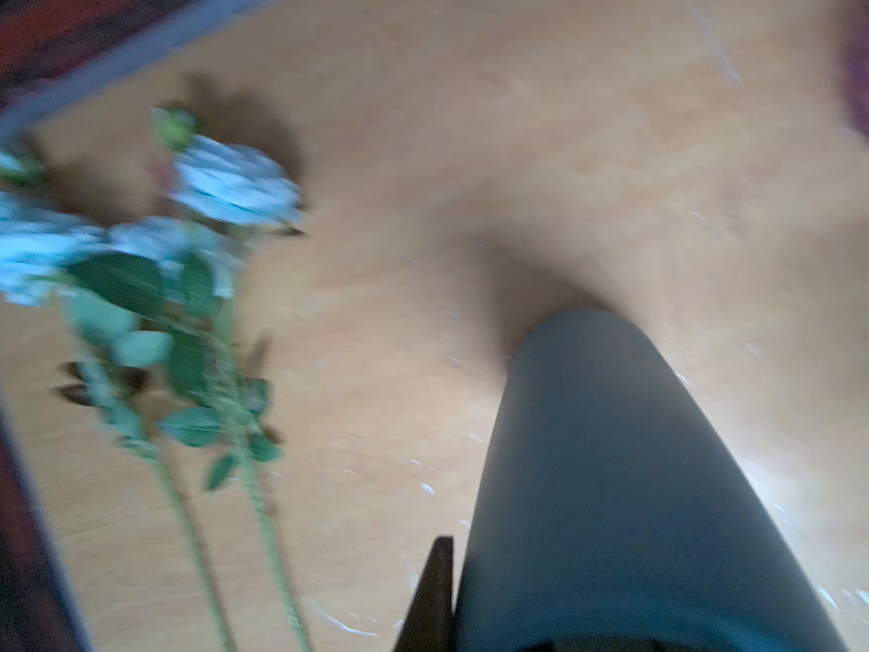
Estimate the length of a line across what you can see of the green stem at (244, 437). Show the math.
Actual size ~ 24.3 cm
Edge pixels: (216, 319), (289, 623)
Apparent size = sqrt((289 - 216)**2 + (623 - 319)**2) = 313 px
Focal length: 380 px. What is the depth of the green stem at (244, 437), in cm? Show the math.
Distance from the camera = focal length * actual size / apparent size = 380 * 24.3 / 313 = 29.5 cm
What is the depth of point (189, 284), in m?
0.236
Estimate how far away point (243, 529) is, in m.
0.311
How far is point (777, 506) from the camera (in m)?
0.258
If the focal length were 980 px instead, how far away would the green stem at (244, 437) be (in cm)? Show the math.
Distance from the camera = focal length * actual size / apparent size = 980 * 24.3 / 313 = 76.1 cm
